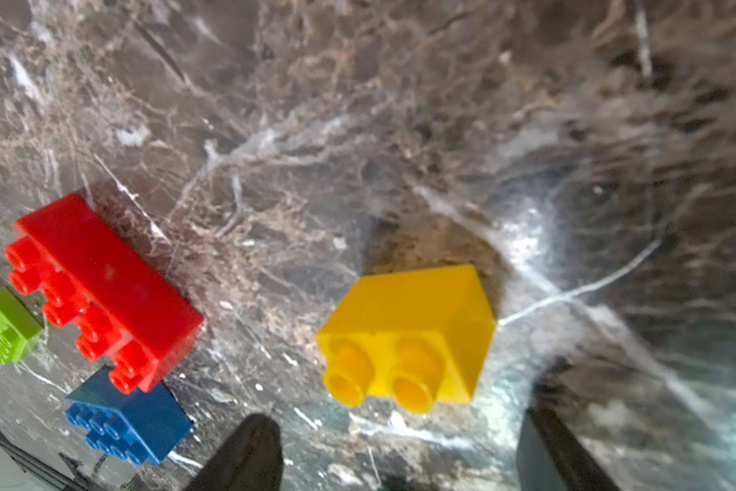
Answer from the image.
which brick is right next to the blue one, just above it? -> the red brick
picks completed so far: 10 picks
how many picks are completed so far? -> 10 picks have been completed so far.
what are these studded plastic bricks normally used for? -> building toy structures
In image space from the wrist cam, does the gripper go up or down toward the yellow brick at (x=408, y=334)? -> For pointing at the yellow brick at (x=408, y=334), the required shift in the wrist image is up.
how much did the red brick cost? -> I can't tell its price from the photo.
